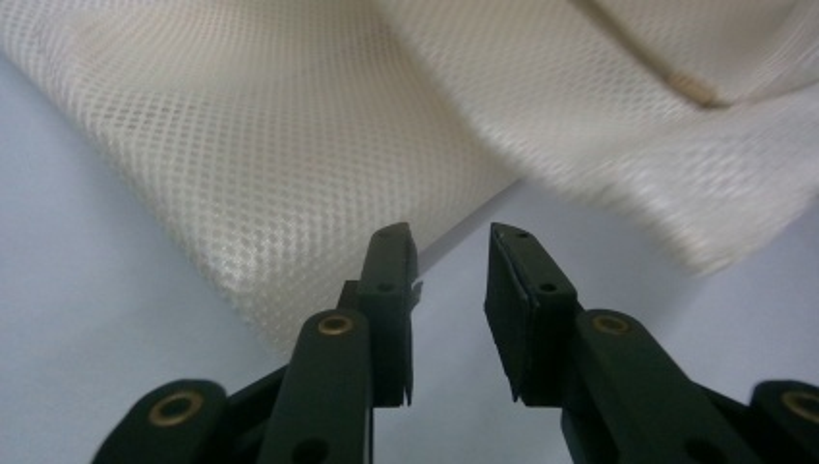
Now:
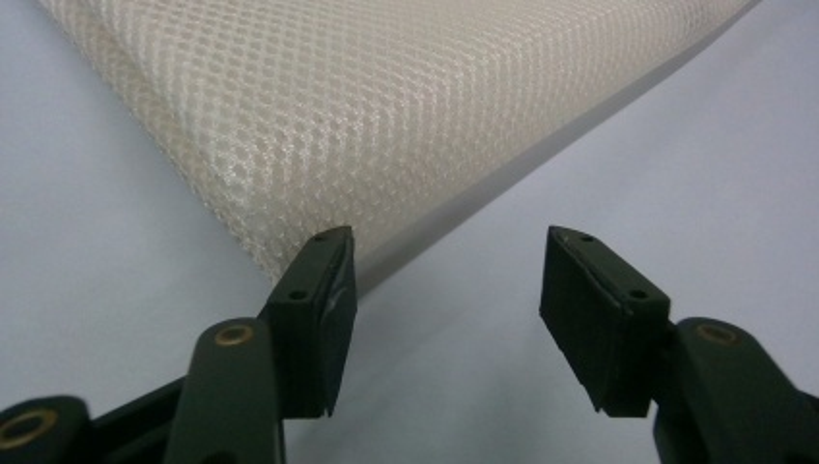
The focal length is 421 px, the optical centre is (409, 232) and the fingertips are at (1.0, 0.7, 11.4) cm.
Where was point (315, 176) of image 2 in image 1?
[288, 261]
